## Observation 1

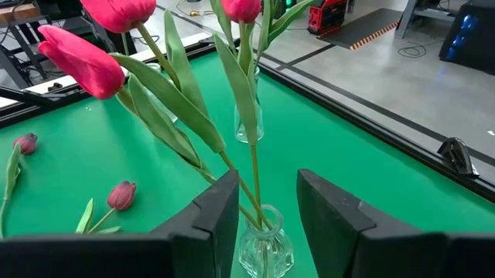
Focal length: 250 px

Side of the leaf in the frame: left.
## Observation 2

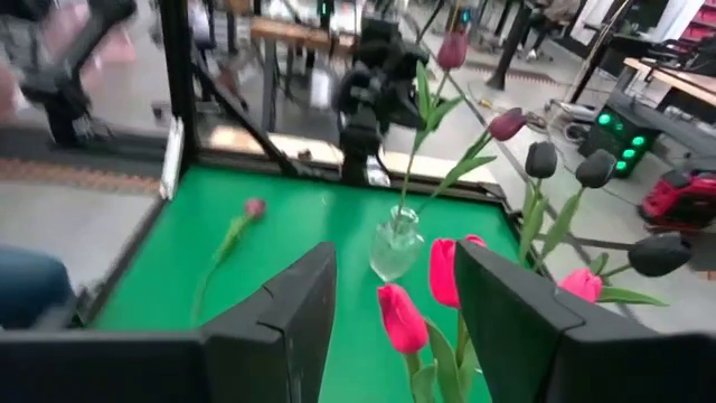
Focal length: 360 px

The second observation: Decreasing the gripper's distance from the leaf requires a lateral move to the right.
